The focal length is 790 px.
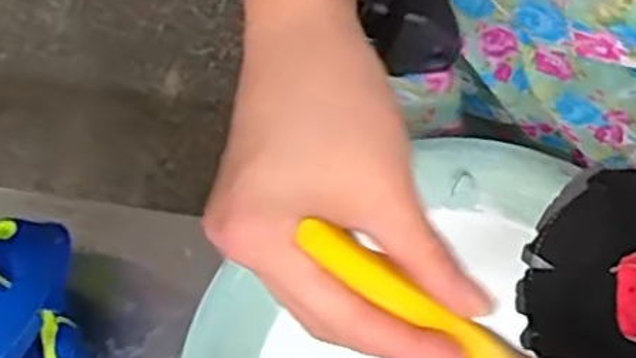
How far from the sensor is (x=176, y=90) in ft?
4.932

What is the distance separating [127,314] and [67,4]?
113.8cm

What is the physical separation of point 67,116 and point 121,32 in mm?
203

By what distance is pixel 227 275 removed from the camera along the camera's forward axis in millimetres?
488

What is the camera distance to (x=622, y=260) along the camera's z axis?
363 millimetres

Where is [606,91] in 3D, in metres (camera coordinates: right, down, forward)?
(0.147, -0.045, 0.390)

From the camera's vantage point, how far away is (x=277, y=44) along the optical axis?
26.9cm

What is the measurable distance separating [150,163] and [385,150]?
1235mm

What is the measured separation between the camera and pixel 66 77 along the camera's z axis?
1516 millimetres

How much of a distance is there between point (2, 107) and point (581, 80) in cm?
129.7

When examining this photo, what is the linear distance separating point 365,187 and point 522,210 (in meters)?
0.226

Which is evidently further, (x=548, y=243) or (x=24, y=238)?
(x=24, y=238)

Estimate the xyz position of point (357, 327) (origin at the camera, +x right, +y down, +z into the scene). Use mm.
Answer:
(13, 50, 266)

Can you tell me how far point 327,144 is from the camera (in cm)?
25.6

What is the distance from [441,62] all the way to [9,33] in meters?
1.430

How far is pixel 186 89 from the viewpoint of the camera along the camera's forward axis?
1504 millimetres

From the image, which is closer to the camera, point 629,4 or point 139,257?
point 629,4

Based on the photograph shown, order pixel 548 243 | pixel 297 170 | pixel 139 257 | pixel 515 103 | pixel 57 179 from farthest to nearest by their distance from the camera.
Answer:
pixel 57 179 > pixel 139 257 > pixel 515 103 > pixel 548 243 > pixel 297 170

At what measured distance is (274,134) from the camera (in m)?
0.257

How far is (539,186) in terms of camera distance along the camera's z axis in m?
0.461

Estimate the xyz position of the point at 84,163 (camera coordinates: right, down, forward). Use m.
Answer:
(-0.399, -0.027, 1.454)

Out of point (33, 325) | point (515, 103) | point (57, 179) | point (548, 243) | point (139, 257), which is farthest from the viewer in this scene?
point (57, 179)

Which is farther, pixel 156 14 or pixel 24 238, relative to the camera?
pixel 156 14
